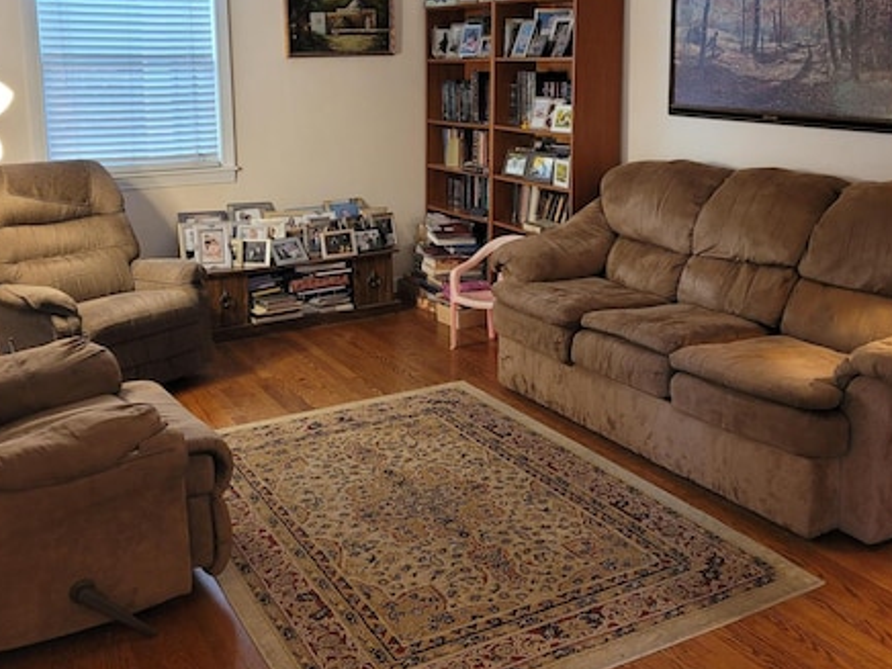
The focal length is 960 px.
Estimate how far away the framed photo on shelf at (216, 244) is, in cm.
510.2
